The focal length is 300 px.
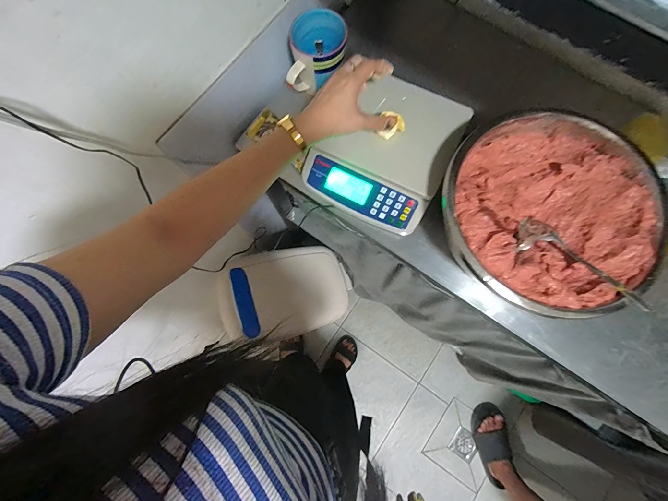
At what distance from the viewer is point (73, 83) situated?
1.048ft

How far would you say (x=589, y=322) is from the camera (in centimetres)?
47.7

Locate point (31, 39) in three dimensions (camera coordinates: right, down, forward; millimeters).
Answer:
(-272, -190, 270)

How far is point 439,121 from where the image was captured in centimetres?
48.8

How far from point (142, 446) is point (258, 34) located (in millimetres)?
550

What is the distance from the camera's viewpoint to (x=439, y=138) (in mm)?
481

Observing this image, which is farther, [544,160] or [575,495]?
[575,495]

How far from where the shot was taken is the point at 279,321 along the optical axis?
75.5cm

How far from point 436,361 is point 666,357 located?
0.829 meters

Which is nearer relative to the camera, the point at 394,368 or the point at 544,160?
the point at 544,160

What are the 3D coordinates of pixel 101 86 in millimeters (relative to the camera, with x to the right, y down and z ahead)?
(-266, -188, 342)

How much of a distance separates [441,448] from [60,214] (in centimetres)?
139.2

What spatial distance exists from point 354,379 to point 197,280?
81.2 centimetres

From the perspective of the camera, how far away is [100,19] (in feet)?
0.992

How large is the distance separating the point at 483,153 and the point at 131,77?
0.486 meters

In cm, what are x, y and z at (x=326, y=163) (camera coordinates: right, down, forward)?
(-1.2, -14.6, 50.3)

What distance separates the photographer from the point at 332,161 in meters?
0.503

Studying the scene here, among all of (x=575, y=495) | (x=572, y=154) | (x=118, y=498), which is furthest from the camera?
(x=575, y=495)

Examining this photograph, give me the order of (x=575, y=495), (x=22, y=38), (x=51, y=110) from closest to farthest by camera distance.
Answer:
1. (x=22, y=38)
2. (x=51, y=110)
3. (x=575, y=495)

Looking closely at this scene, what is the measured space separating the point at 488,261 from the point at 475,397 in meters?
1.072

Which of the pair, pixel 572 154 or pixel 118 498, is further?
pixel 572 154

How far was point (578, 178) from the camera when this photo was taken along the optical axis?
0.439 metres

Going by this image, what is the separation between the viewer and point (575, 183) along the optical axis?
0.439 meters
